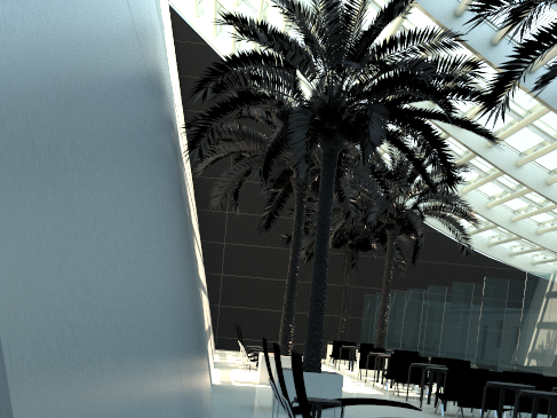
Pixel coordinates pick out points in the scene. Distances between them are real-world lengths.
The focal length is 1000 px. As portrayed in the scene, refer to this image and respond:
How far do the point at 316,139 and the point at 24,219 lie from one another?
15075mm

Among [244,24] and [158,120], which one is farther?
[244,24]

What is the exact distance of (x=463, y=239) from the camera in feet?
96.8

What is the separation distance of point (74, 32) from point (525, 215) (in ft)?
102

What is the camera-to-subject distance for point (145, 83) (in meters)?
7.45

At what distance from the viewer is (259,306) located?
4022 centimetres

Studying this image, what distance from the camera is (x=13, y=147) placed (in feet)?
5.36

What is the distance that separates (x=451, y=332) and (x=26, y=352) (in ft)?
75.2

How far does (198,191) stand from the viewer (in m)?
40.5

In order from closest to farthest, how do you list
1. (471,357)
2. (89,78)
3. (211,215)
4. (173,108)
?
(89,78) < (173,108) < (471,357) < (211,215)

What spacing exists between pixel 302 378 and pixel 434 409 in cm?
1187

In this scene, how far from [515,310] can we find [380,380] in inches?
293

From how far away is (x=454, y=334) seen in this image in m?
23.8

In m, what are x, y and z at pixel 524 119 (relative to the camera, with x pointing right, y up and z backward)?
(5.83, 2.01, -25.10)

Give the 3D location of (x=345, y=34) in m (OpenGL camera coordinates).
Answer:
(0.96, 2.43, -15.49)

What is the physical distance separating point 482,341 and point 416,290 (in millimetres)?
8621

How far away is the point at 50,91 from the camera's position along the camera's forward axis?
2.21 metres

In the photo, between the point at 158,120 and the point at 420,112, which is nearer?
the point at 158,120

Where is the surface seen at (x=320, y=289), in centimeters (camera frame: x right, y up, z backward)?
(66, -123, -1571)

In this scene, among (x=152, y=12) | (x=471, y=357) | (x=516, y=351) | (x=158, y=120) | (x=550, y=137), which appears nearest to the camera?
(x=158, y=120)

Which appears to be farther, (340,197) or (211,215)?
(211,215)

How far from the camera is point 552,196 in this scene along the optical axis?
28.4 m

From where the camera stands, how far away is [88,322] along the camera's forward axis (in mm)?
2205
